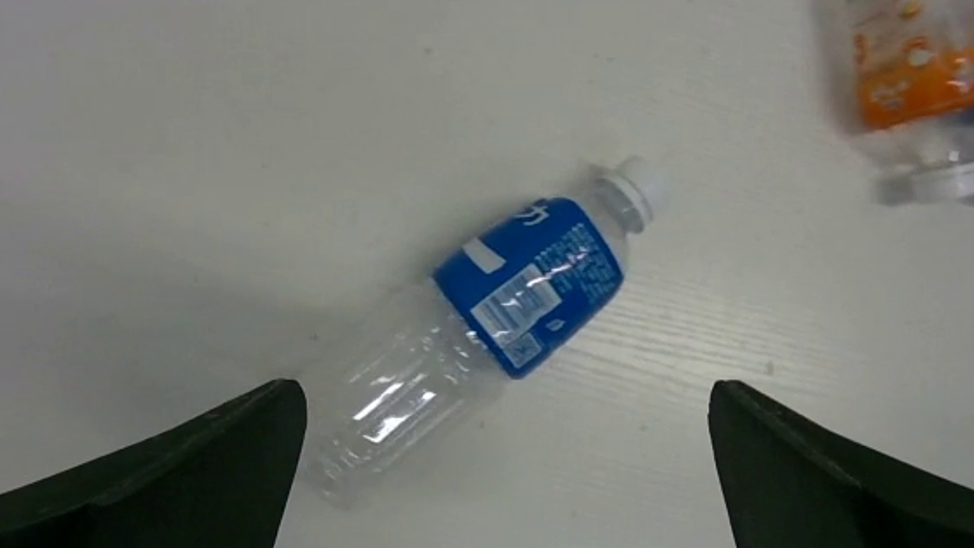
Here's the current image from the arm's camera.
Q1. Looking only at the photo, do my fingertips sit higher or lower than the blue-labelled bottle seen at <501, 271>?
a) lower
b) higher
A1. a

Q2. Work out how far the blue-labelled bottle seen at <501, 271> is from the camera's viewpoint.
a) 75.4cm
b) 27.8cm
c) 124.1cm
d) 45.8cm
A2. b

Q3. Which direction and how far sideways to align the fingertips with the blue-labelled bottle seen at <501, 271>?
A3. left 0.6cm

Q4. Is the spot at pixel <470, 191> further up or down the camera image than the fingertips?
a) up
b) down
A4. a

